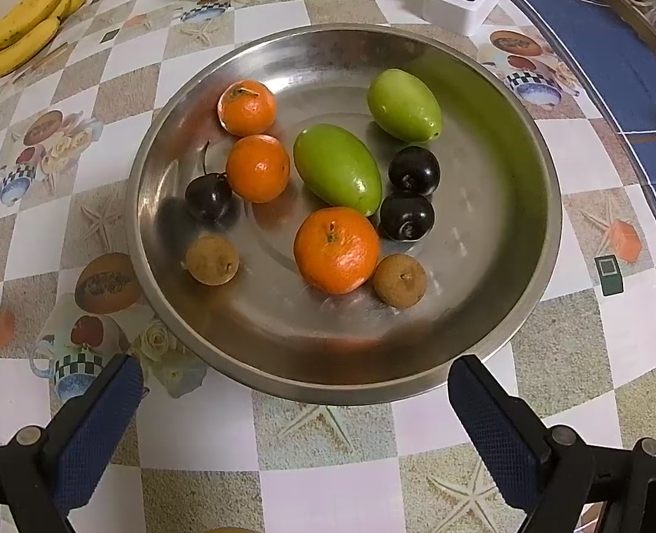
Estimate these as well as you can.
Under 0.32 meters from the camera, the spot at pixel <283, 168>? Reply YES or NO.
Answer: YES
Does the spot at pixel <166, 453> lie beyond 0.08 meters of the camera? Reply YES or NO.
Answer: YES
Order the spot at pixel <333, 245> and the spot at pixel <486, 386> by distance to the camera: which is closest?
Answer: the spot at pixel <486, 386>
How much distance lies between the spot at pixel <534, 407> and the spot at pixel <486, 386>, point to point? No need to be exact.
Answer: 0.11 meters
